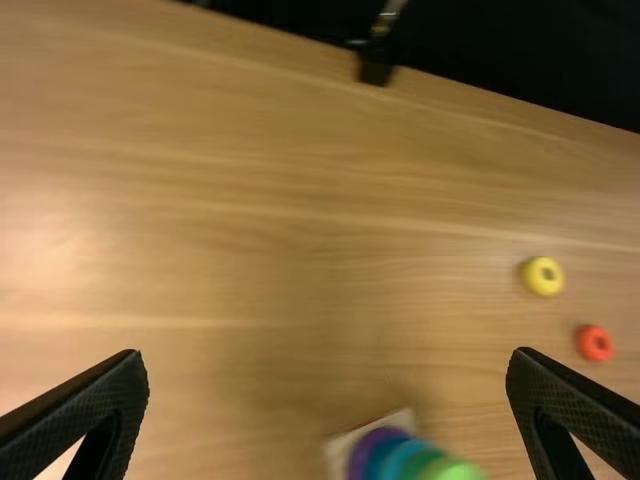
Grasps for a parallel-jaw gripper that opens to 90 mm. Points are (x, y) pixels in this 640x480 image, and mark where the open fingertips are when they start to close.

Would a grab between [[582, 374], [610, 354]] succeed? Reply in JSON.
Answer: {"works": false, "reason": "slips"}

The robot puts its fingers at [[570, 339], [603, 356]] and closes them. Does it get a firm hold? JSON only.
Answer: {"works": true}

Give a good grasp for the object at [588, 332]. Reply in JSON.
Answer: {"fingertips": [[579, 318], [595, 370]]}

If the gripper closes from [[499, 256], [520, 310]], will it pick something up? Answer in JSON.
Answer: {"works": false, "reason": "misses"}

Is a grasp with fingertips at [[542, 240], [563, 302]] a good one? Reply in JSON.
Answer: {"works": false, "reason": "slips"}

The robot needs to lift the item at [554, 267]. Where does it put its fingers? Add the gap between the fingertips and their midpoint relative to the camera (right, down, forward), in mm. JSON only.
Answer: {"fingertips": [[526, 252], [548, 304]], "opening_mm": 66, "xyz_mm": [264, 49, 479]}

